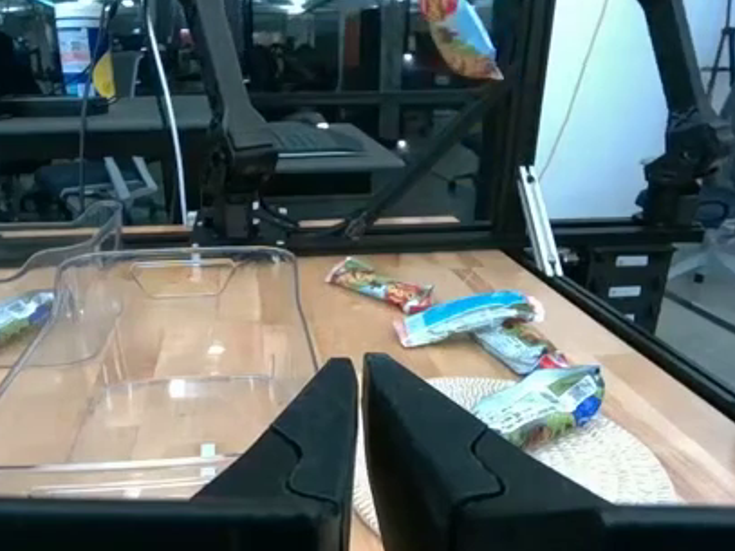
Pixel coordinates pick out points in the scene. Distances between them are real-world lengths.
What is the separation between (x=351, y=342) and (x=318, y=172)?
0.591 metres

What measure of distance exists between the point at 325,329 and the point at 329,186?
57.0cm

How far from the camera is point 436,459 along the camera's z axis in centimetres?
6.7

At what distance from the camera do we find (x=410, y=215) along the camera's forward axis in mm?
902

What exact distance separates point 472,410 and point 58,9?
129.9 centimetres

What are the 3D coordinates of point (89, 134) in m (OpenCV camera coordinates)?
(-0.499, -0.253, 0.995)

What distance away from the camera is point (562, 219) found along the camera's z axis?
2.880ft

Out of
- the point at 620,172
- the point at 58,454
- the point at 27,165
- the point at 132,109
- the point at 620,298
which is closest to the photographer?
the point at 58,454

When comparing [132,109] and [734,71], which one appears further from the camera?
[734,71]

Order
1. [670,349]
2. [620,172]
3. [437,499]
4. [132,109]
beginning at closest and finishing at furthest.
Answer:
[437,499], [670,349], [132,109], [620,172]

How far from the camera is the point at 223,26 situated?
67.5 cm

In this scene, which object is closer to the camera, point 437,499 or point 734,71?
point 437,499

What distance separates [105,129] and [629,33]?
237.0 cm

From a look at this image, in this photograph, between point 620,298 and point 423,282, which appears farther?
point 620,298

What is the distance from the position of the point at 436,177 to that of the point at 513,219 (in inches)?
5.47

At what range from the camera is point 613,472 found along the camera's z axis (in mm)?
374

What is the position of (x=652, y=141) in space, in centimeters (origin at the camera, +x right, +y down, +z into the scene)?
(127.1, -60.2, 281.3)

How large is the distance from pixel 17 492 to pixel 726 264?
3.563 m

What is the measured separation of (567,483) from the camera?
0.064m

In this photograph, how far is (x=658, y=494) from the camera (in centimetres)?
35.9

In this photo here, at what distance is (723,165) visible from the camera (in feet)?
2.677

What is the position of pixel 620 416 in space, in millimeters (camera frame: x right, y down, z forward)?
(180, 102, 446)

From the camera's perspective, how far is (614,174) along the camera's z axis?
9.263 ft
